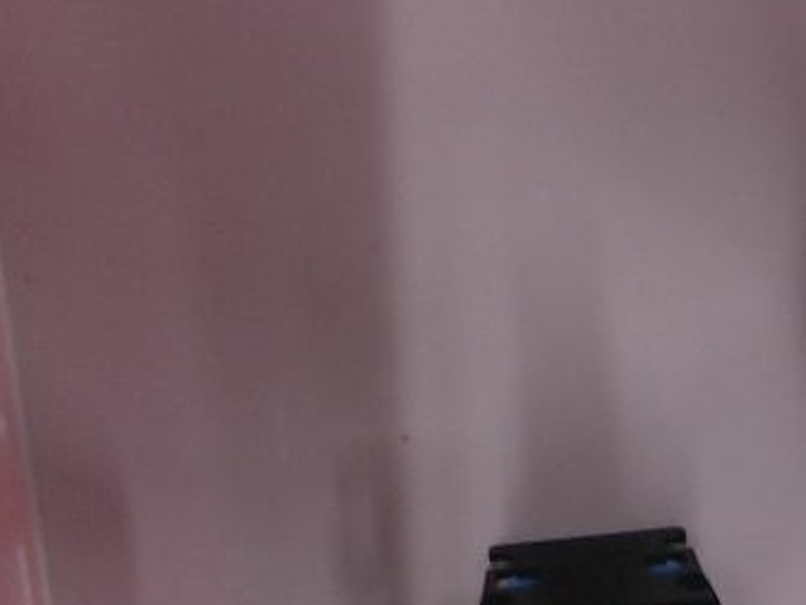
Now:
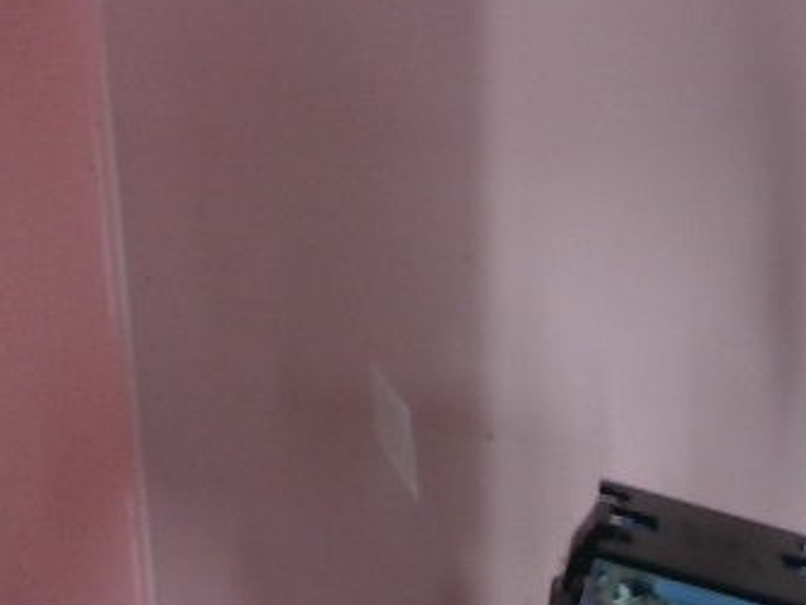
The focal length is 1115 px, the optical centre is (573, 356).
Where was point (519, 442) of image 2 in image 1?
[438, 444]
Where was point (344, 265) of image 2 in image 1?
[240, 259]
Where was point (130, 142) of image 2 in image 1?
out of view
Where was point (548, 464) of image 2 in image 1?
[470, 466]
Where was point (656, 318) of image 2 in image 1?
[581, 308]
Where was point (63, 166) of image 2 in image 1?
out of view
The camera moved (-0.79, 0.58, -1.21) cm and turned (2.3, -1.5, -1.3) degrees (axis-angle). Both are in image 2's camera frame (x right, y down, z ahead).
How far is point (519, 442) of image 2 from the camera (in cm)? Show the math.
Match in image 1: (438, 444)
Lens distortion: small
Corrected for the turn = (438, 444) rotated by (-2.3, 1.5, 1.3) degrees = (465, 486)
Parallax in x = 465 − 519 = -54 px
Pixels from centre = 465 − 573 = -108 px
Depth = (focal length × move right − pixels from centre × move ahead) ÷ parallax = (1115 × (-0.79) − (-108) × (-1.21)) ÷ (-54) = (-880.85 − 130.68) ÷ (-54) = -1011.53 ÷ (-54) = 18.7 cm
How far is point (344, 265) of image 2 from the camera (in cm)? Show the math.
Match in image 1: (240, 259)
Lens distortion: small
Corrected for the turn = (240, 259) rotated by (-2.3, 1.5, 1.3) degrees = (274, 297)
Parallax in x = 274 − 344 = -70 px
Pixels from centre = 274 − 573 = -299 px
Depth = (focal length × move right − pixels from centre × move ahead) ÷ parallax = (1115 × (-0.79) − (-299) × (-1.21)) ÷ (-70) = (-880.85 − 361.79) ÷ (-70) = -1242.64 ÷ (-70) = 17.8 cm
